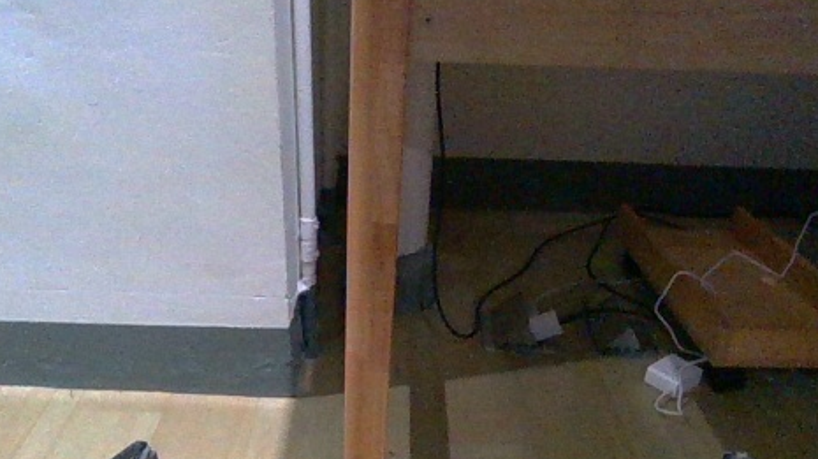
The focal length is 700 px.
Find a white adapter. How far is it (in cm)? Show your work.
Pixel: (674, 377)
Edge pixels: (652, 364), (693, 387)
Size in pixels = √((693 − 652)² + (387 − 364)²) = 47 px
Actual size ≈ 6.5 cm
Distance from the camera = focal length × actual size / size in pixels = 700 × 6.5 / 47 = 96.8 cm
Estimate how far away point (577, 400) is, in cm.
98.8
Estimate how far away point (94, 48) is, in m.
0.750
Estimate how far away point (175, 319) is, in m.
0.937
